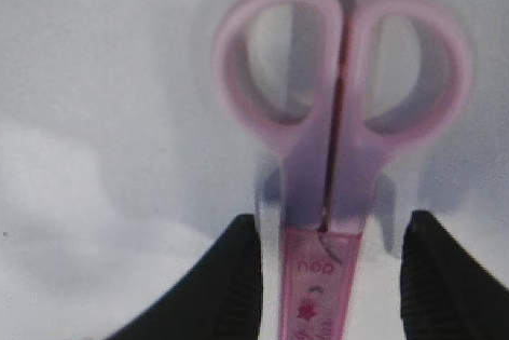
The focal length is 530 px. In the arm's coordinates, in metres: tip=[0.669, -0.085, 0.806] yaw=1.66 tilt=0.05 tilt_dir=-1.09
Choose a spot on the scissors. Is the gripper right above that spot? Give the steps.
Scissors: at (332, 155)
Where the gripper would land: (328, 227)
Offset right in the picture ≈ 0.001 m
Offset up in the picture ≈ 0.017 m
Picture right, in the arm's axes = (cos(yaw), sin(yaw)) = (cos(1.66), sin(1.66)) = (-0.089, 0.996)
Picture up, in the arm's axes = (-sin(yaw), cos(yaw)) = (-0.996, -0.089)
Move = offset right × picture right + offset up × picture up = 0.001 × (-0.089, 0.996) + 0.017 × (-0.996, -0.089) = (-0.017, -0.001) m
Goal = tip + move = (0.669, -0.085) + (-0.017, -0.001) = (0.652, -0.086) m
Distance to move = √((-0.017)² + (-0.001)²) = 0.017 m
Lined up (within 0.02 m)? 0.017 < 0.02, so yes
